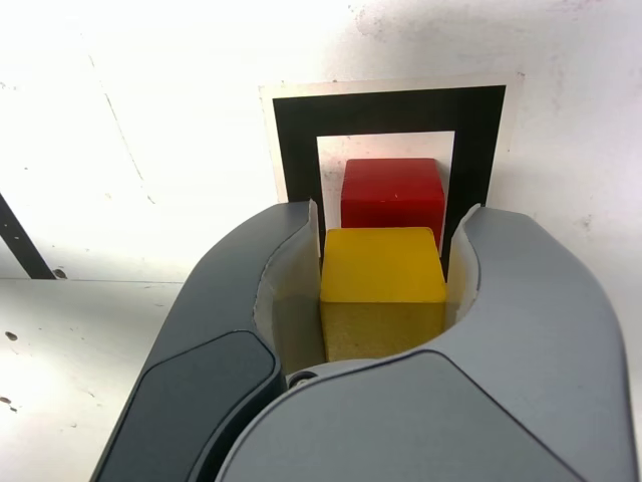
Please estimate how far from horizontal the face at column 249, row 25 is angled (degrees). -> 0°
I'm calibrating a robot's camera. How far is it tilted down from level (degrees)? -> 53°
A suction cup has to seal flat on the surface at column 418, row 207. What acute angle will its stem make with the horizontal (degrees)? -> 81°
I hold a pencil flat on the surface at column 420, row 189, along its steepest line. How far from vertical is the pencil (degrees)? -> 1°
